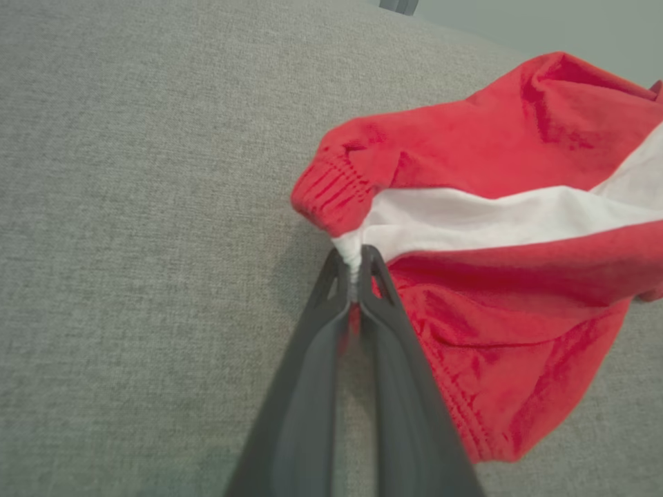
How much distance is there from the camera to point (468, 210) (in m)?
0.11

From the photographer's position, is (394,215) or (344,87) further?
(344,87)

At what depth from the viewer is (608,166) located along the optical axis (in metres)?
0.15

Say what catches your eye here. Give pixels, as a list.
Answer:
- gathered waistband [326, 197]

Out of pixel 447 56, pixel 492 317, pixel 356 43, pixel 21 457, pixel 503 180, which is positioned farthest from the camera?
pixel 447 56

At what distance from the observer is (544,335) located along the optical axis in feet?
0.45

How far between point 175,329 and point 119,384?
23 millimetres

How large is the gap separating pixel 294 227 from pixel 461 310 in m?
0.08

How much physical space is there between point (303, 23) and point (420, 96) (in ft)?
0.33

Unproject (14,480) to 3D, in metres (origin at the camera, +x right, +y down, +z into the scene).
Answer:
(-0.090, 0.066, 0.095)

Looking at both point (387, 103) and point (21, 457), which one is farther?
point (387, 103)

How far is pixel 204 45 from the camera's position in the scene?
195 millimetres

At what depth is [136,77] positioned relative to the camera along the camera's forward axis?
0.17 metres

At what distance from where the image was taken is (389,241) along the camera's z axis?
113mm

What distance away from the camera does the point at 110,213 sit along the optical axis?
5.25 inches

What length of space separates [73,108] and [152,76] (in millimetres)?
41

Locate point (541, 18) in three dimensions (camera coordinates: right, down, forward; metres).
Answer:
(0.391, -0.428, 0.585)

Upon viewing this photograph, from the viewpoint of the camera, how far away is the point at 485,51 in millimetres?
301
